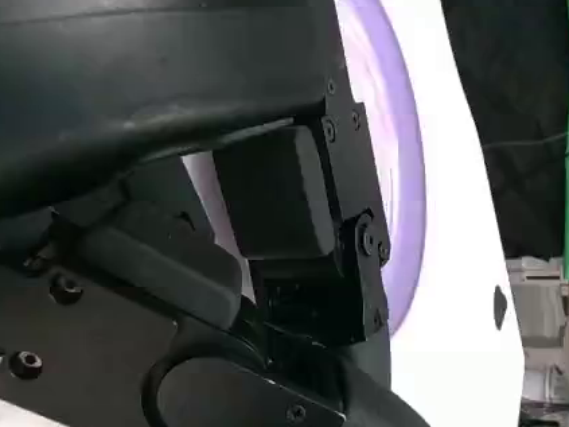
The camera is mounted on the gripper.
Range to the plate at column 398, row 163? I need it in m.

0.33 meters.

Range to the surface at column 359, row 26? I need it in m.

0.31 meters.

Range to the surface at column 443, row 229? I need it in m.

0.44 meters.

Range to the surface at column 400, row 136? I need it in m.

0.33 meters.

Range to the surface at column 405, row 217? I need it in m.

0.33 meters.

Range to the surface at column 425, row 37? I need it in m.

0.44 meters.

